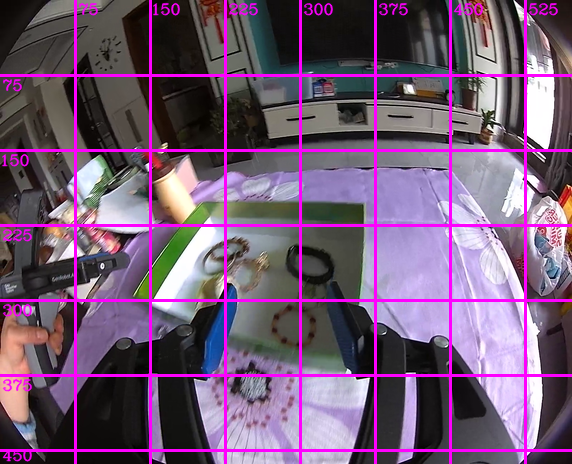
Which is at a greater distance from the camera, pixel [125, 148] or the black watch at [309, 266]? pixel [125, 148]
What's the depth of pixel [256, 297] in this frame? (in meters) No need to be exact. 0.3 meters
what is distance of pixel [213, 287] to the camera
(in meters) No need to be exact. 0.3 meters
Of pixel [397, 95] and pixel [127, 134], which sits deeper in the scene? pixel [127, 134]
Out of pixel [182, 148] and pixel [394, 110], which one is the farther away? pixel [182, 148]
